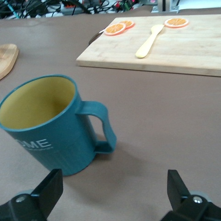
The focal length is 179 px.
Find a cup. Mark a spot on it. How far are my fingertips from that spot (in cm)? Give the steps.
Where the fingertips would meet: at (114, 179), depth ≈ 16.4 cm
Cup: at (46, 124), depth ≈ 15.2 cm
Ahead = object depth − fingertip depth = 15.2 − 16.4 = -1.2 cm
Right of the fingertips ≈ -5.8 cm
Down from the fingertips ≈ -5.2 cm
Distance = √(ahead² + right² + down²) = √((-1.2)² + (-5.8)² + (-5.2)²) = 7.9 cm
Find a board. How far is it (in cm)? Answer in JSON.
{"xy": [175, 41], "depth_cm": 37.8}
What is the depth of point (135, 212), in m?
0.18
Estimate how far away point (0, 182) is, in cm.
22.8
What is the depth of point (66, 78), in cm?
19.8
